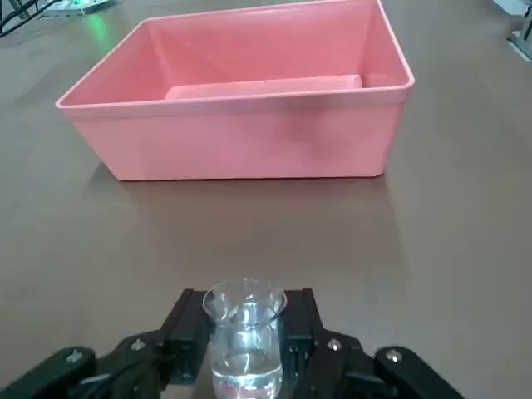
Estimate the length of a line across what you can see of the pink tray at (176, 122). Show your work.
True span ≈ 31.5 cm
Edges: (65, 93), (411, 87)
Span in pixels = √((411 − 65)² + (93 − 87)²) = 346 px
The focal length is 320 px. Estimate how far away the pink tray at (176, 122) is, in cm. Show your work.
Distance = focal length × true span / span in pixels = 320 × 31.5 / 346 = 29.1 cm
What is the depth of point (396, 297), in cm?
23.9
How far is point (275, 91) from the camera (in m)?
0.471
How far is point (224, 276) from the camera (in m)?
0.269
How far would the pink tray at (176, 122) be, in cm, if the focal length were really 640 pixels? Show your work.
Distance = focal length × true span / span in pixels = 640 × 31.5 / 346 = 58.3 cm
